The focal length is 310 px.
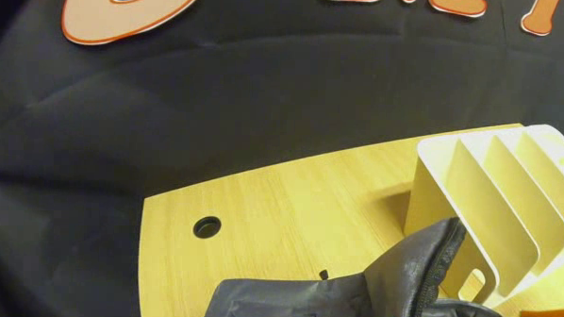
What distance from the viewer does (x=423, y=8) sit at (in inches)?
19.06

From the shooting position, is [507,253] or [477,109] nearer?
[507,253]

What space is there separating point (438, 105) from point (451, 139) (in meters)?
0.332

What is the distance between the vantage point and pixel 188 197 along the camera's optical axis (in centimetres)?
65.4

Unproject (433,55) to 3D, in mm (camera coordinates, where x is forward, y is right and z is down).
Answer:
(568, 301, -271)

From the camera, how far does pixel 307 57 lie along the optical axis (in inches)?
21.21

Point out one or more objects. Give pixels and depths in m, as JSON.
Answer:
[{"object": "pale wooden table", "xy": [269, 212], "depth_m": 0.575}]

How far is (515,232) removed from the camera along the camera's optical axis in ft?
0.957

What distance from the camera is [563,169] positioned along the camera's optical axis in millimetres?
372

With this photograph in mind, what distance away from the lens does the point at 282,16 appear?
473mm

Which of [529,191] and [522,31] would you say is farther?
[522,31]

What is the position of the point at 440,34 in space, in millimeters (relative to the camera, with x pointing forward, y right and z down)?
(527, 297, -315)

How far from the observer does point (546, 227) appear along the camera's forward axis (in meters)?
0.309

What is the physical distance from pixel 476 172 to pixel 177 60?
52.5 centimetres

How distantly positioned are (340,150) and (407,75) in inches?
10.16

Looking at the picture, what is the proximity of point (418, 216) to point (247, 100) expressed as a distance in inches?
15.41

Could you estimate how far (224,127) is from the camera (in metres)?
0.603

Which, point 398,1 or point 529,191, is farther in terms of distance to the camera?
point 398,1
